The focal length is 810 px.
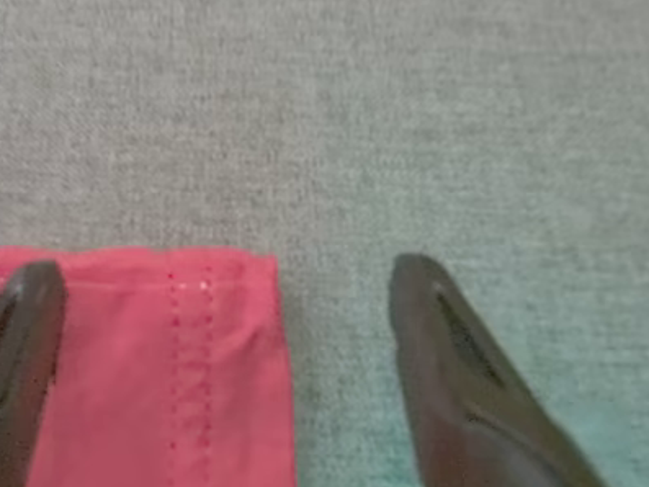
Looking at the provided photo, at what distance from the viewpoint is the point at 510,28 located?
15.8 cm

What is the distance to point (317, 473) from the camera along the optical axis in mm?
114

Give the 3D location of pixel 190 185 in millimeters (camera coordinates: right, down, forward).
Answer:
(-22, -10, 133)

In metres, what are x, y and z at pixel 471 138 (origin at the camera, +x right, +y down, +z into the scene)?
(0.025, -0.018, 0.144)

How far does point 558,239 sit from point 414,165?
26mm

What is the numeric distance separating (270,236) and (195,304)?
1.9 centimetres

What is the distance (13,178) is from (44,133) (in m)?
0.010

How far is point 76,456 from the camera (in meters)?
0.107

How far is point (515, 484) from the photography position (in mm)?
77

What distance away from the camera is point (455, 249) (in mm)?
133

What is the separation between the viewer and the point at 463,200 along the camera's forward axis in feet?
0.450

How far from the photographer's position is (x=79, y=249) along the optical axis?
4.91 inches

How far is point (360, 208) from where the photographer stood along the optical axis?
0.440 feet

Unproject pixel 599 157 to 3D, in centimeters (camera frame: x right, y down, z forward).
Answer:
(4.6, -1.5, 14.4)

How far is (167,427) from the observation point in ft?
0.363

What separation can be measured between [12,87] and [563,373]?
104mm
